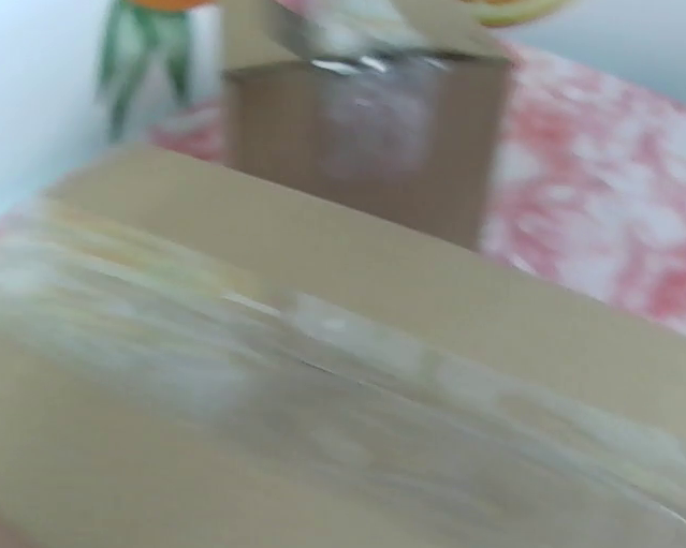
Which sits further from the lens, the spot at pixel [310, 354] or the spot at pixel [437, 148]? Format: JSON
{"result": "spot at pixel [437, 148]"}
What is the depth value of the spot at pixel [682, 505], in inches? Format: JSON
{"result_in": 5}
How much distance separates the camera from the spot at pixel [11, 331], in inches? Format: JSON
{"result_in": 7}
From the camera's point of view, is the spot at pixel [382, 247] or the spot at pixel [221, 474] farther away? Format: JSON
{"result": "spot at pixel [382, 247]"}
From the camera, how far is the spot at pixel [76, 283], in inches? Format: JSON
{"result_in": 8}
